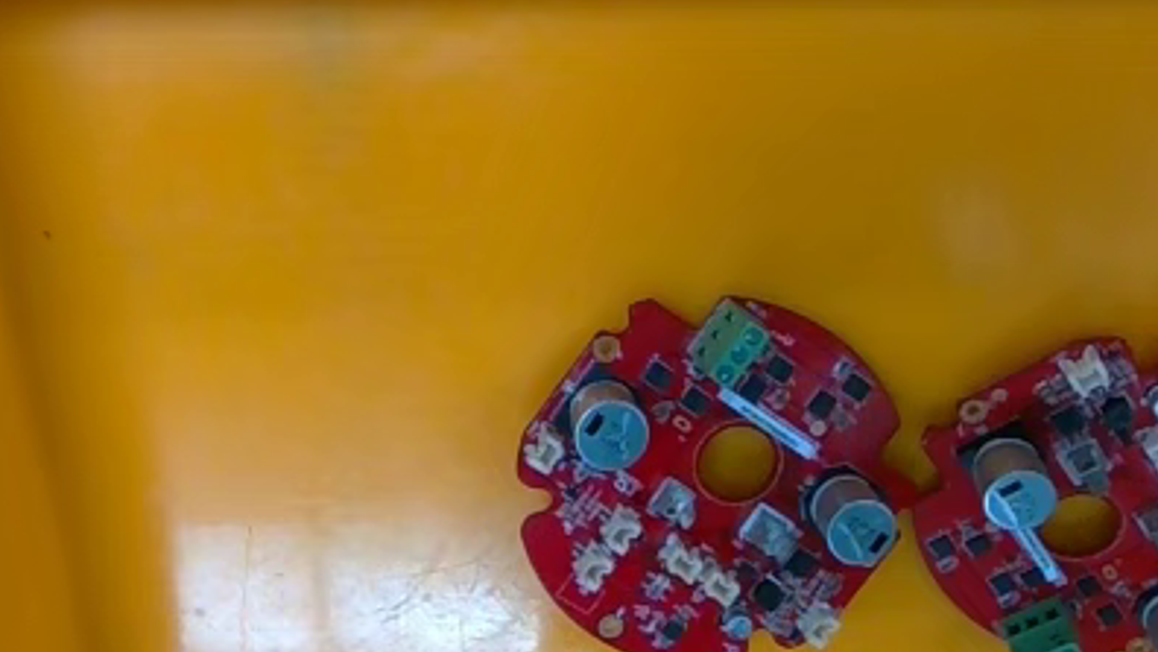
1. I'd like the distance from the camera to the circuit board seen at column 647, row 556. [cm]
27.0 cm.
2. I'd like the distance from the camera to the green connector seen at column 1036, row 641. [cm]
28.4 cm.
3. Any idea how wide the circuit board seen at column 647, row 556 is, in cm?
8.9 cm.
